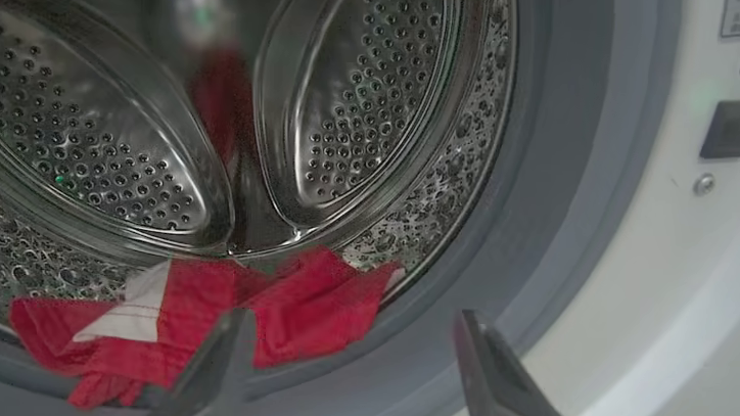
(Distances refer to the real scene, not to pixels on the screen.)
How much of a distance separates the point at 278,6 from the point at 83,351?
0.962 feet

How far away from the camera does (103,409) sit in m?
0.216

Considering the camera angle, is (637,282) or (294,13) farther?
(294,13)

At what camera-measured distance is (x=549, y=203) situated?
184mm

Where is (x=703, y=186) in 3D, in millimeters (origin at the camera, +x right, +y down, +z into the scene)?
(124, -8, 187)

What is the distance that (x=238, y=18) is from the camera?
15.79 inches

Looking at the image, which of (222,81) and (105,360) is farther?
(222,81)

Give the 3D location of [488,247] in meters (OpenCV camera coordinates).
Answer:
(0.049, 0.017, 0.210)

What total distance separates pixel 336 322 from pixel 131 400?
102 millimetres

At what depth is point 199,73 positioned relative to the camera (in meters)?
0.417

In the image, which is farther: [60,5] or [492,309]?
[60,5]

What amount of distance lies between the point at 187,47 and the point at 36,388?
28.4 centimetres

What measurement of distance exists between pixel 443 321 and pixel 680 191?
105mm

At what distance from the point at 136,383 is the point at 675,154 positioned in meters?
0.243

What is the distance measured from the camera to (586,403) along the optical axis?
9.06 inches

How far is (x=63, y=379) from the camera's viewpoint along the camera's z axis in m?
0.220

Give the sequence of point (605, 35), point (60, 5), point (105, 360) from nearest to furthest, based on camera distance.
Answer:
point (605, 35), point (105, 360), point (60, 5)

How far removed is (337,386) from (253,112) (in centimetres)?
28.8

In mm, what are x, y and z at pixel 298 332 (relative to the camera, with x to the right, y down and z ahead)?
(-35, 62, 247)

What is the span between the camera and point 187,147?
0.442 meters

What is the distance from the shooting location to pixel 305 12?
408 millimetres

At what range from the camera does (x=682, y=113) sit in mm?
171

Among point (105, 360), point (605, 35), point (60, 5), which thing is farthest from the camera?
point (60, 5)
